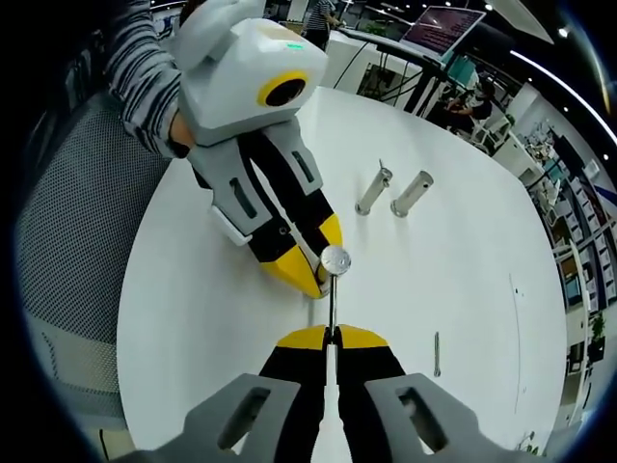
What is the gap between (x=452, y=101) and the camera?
57.49 inches

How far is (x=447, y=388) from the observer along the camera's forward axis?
0.15 m

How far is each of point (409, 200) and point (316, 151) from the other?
138 mm

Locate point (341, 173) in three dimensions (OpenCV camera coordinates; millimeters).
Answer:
(26, -80, 253)

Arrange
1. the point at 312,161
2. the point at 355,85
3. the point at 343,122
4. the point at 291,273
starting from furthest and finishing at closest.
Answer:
the point at 355,85
the point at 343,122
the point at 312,161
the point at 291,273

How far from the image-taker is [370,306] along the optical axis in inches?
7.06

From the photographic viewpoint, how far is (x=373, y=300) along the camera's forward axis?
0.599 ft

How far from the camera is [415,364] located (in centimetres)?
15.8

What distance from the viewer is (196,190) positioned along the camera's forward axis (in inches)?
7.65

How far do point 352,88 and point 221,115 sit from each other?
1886mm

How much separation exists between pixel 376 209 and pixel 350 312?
0.407 ft

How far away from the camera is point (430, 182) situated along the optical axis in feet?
0.62

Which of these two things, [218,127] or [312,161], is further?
[312,161]

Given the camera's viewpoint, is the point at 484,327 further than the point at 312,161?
Yes

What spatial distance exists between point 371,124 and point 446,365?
1.313 feet

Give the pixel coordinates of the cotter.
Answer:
(334,298)

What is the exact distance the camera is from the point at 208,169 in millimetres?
97

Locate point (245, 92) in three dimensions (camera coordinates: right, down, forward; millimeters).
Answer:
(-34, -64, 70)
